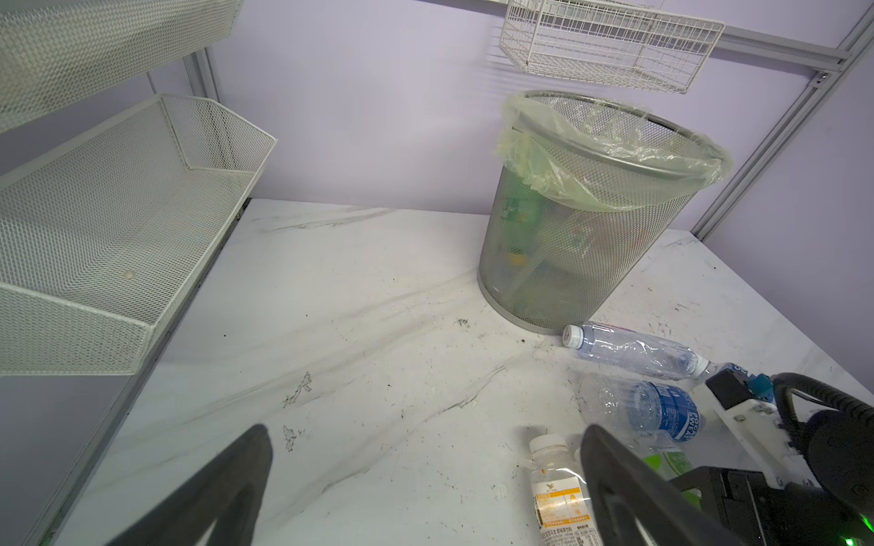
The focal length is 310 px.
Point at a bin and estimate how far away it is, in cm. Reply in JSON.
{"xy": [605, 169], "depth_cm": 31.2}
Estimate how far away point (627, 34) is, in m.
0.550
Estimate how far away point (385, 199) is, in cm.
71.9
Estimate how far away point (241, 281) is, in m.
0.494
